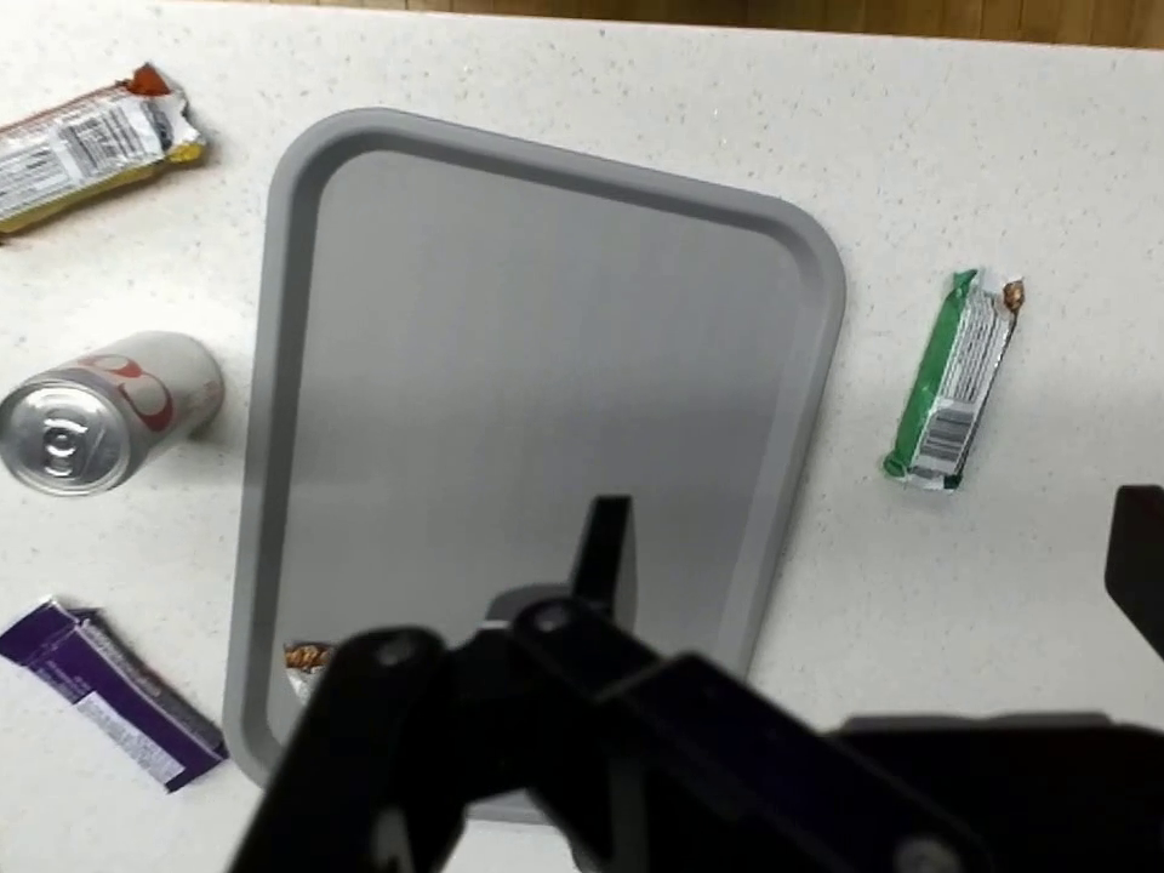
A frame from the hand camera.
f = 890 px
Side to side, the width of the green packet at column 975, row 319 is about 1.7in.
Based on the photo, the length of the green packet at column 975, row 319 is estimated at 5.2in.
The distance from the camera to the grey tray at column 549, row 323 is 19.4in.
